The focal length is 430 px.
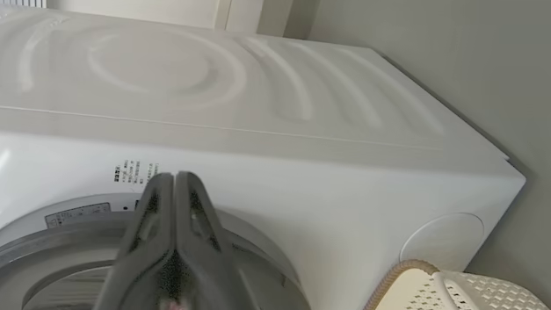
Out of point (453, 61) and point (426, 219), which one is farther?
point (453, 61)

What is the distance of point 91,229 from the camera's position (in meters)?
0.42

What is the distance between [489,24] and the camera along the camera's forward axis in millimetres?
641

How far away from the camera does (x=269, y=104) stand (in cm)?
56.5

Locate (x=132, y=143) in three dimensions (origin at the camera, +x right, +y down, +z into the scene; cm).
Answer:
(-14.2, -1.0, 42.0)

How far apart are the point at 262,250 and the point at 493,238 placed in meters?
0.31

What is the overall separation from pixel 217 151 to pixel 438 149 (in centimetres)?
27.1

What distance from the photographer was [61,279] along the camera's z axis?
48.8 cm

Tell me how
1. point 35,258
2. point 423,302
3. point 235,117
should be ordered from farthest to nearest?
point 423,302 > point 235,117 > point 35,258

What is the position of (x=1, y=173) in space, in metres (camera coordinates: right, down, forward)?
(-0.279, 0.023, 0.398)

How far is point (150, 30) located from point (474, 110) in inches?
19.47

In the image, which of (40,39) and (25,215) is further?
(40,39)

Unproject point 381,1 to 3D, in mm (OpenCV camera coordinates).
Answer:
(200, -297, 884)

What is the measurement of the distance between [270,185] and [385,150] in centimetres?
13.9

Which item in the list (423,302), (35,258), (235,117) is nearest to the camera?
(35,258)

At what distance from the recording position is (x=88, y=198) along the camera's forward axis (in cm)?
44.6

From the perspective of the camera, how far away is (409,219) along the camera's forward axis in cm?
56.3

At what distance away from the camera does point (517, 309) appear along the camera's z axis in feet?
1.69

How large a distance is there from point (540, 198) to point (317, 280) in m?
0.26

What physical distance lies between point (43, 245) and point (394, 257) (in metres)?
0.42

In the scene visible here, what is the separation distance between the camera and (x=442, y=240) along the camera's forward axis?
59.4cm

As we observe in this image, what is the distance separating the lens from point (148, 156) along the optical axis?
0.43m

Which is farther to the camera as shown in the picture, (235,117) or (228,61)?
(228,61)
